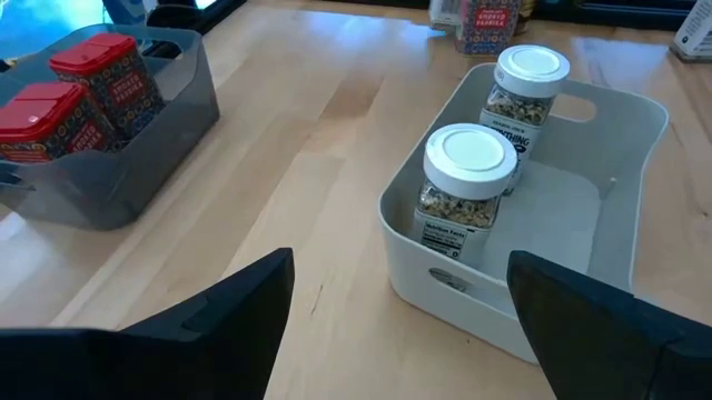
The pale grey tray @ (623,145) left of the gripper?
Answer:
no
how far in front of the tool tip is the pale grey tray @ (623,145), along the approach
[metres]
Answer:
Looks like 0.176 metres.
